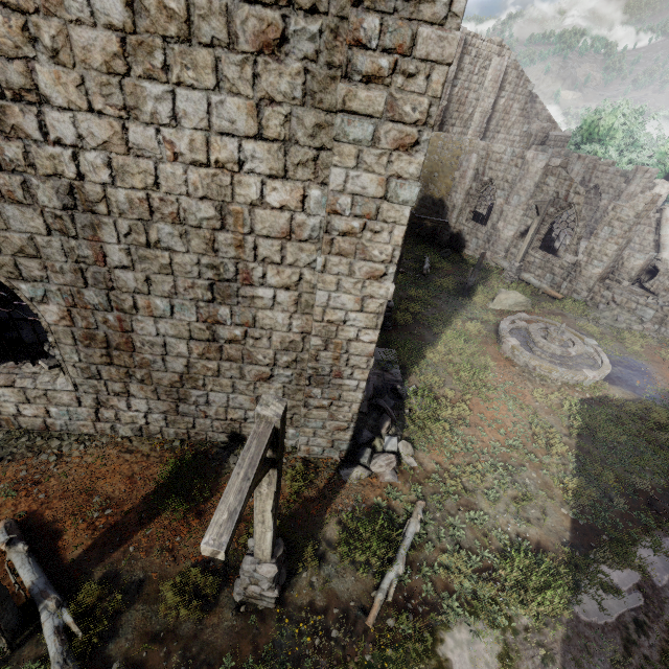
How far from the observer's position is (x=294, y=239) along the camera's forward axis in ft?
18.7

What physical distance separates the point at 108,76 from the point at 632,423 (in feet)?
50.9

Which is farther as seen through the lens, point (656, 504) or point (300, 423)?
point (656, 504)

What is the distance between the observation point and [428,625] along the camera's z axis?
19.9ft

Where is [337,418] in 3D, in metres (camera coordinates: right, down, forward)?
(0.06, 1.96, 7.79)

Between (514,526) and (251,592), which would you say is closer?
(251,592)

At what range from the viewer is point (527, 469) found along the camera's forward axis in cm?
896

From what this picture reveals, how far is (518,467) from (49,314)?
37.8 feet

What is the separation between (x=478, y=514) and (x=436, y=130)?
26974mm

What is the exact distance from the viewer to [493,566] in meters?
6.91

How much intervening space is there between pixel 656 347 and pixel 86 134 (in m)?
21.1

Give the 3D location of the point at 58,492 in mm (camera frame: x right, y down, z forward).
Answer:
(-5983, 3427, 7238)

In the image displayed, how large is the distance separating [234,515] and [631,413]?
13.8m

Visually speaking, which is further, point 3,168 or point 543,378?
point 543,378

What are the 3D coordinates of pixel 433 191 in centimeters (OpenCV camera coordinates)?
(765, -1105, 2591)

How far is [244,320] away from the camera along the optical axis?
6609mm

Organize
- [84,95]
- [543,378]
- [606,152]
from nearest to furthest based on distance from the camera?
1. [84,95]
2. [543,378]
3. [606,152]

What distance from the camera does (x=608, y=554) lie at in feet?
24.0

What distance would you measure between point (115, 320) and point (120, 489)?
384 cm

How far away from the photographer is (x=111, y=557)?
6.38m

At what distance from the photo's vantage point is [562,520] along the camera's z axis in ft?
26.0

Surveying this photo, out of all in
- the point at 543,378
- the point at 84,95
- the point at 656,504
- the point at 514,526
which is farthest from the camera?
the point at 543,378

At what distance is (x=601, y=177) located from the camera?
28312 millimetres
